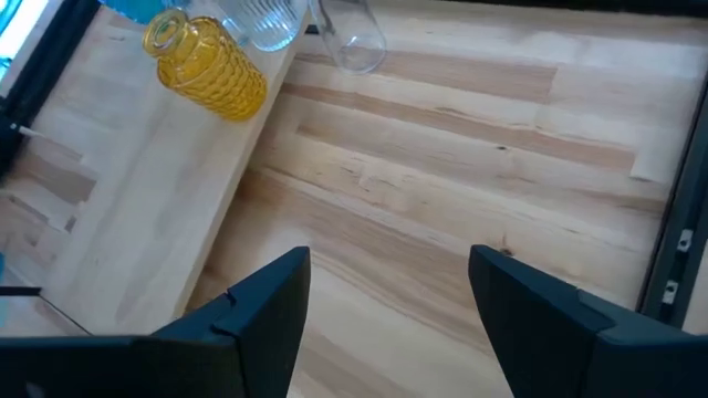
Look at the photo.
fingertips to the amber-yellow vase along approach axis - 0.221 m.
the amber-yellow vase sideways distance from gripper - 0.140 m left.
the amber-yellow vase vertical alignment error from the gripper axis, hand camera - 0.051 m up.
